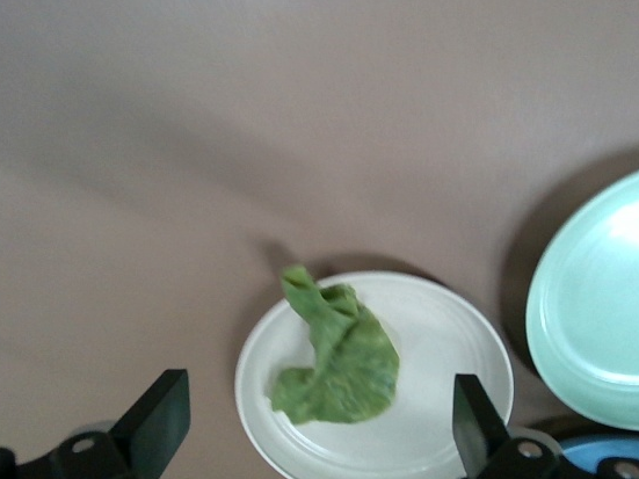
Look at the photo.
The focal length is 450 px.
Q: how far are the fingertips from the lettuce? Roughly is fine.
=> about 0.14 metres
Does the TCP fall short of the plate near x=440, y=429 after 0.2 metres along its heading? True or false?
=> false
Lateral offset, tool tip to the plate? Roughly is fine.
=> right: 0.08 metres
